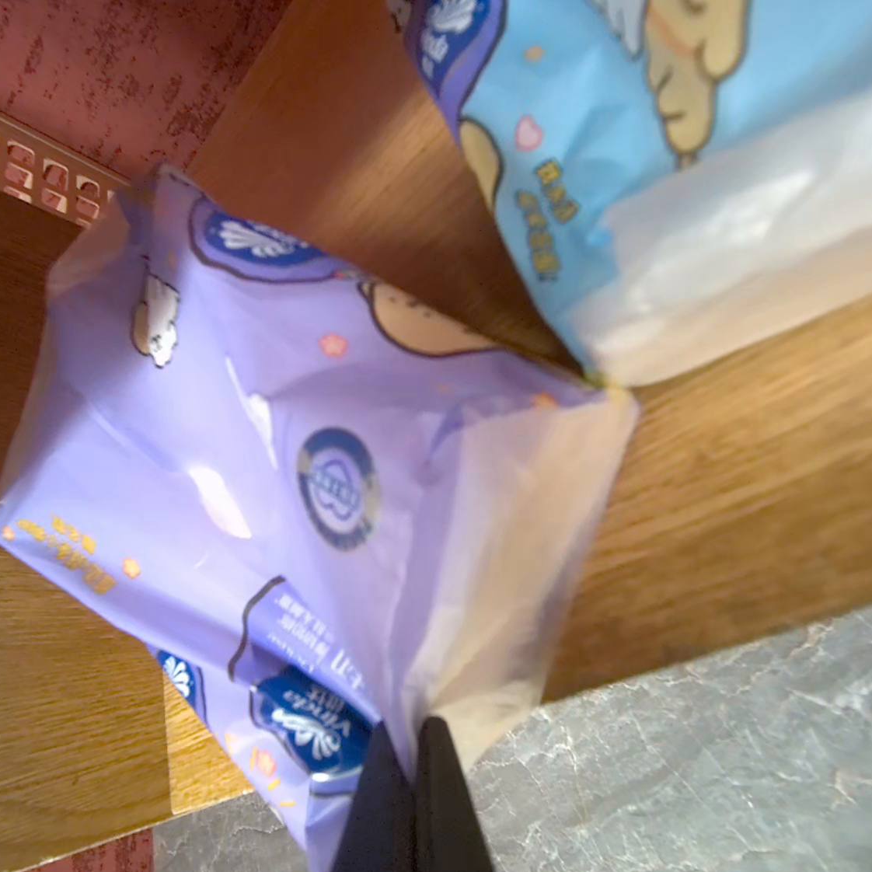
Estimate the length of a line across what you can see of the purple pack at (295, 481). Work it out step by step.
Actual size ≈ 10.0 cm
Endpoints: (188, 702), (391, 287)
Size in the image = √((391 - 188)² + (702 - 287)²) = 462 px
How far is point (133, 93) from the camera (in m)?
0.355
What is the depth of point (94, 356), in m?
0.121
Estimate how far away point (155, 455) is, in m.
0.118
